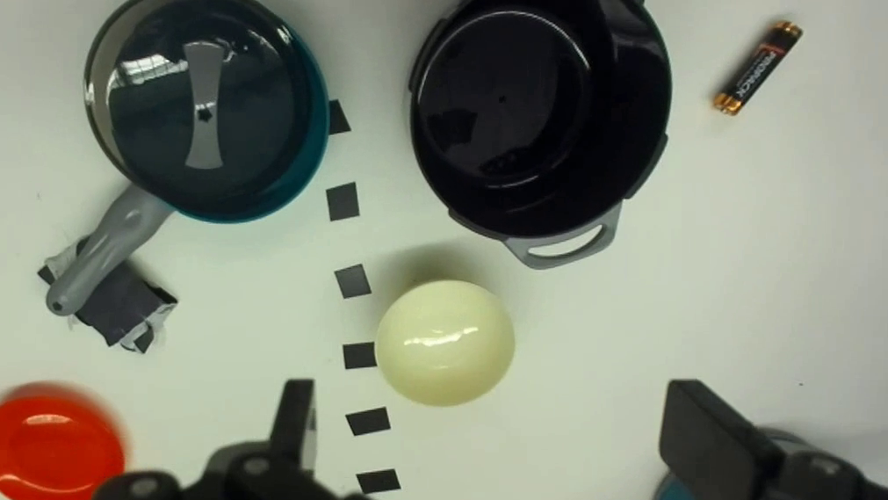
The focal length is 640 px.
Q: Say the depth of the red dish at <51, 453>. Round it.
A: 44 cm
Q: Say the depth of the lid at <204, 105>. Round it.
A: 34 cm
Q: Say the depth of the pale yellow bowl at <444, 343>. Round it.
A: 39 cm
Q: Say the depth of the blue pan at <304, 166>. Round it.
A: 35 cm
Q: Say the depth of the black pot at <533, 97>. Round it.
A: 35 cm
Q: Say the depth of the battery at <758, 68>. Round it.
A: 33 cm
